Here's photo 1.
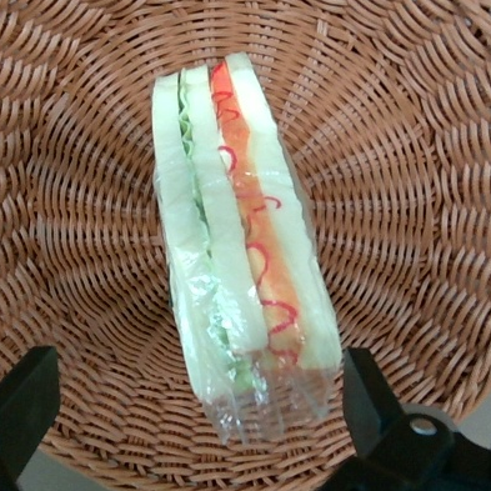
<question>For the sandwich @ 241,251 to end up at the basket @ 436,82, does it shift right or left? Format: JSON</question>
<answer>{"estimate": "right"}</answer>
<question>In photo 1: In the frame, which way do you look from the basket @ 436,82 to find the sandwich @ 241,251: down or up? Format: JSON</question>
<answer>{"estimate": "down"}</answer>
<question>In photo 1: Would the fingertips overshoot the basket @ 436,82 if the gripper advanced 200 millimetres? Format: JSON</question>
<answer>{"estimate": true}</answer>
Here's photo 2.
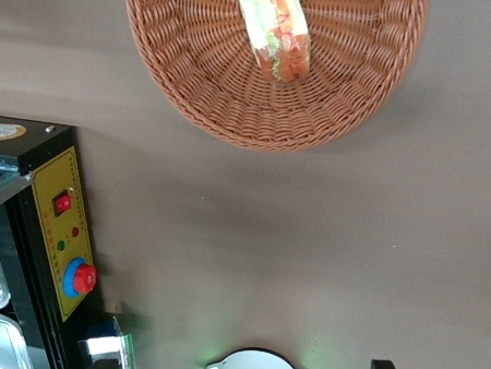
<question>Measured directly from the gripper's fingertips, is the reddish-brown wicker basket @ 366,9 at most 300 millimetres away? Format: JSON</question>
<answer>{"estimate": false}</answer>
